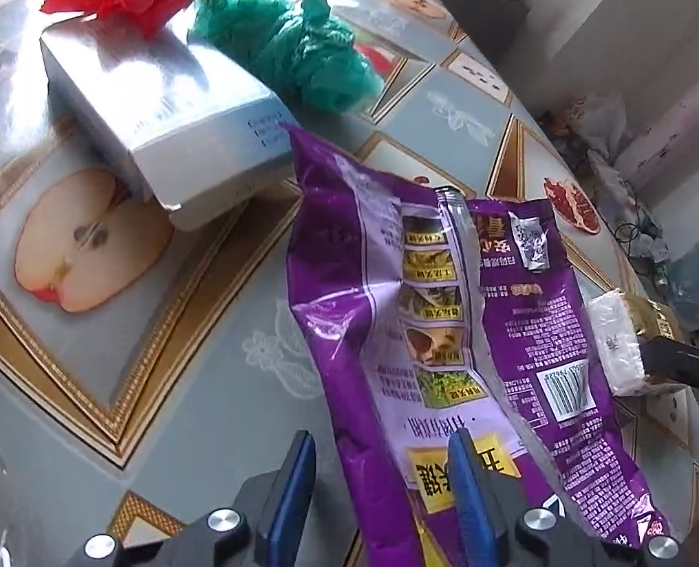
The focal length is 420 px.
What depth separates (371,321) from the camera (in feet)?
0.440

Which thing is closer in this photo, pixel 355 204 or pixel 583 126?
pixel 355 204

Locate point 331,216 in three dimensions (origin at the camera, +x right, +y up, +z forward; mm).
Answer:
(-6, 23, 141)

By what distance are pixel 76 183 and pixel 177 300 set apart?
7.7cm

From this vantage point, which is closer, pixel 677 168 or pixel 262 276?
pixel 262 276

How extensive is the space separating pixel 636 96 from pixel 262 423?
191.2 cm

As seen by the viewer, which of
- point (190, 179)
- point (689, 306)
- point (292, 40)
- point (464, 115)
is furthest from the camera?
point (689, 306)

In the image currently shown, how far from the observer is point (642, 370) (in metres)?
0.170

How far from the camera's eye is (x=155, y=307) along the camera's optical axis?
138 mm

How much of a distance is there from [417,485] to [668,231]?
1.846m

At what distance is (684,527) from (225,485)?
0.258m

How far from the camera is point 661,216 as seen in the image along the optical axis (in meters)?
1.404

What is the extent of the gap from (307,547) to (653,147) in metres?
1.719

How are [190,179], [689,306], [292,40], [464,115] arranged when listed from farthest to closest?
[689,306]
[464,115]
[292,40]
[190,179]

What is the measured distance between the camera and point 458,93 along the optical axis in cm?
30.2

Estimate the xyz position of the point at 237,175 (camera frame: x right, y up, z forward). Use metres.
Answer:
(-0.041, 0.040, 0.148)

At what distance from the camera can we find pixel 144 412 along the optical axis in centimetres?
11.8

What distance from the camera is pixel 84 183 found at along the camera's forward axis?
15.3cm

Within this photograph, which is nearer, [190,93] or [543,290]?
[190,93]

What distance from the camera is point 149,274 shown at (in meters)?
0.144

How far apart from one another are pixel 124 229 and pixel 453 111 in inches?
9.12

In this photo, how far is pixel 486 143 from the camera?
27.4 cm

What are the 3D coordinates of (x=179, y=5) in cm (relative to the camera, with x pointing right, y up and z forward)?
(-8.3, 13.6, 15.9)
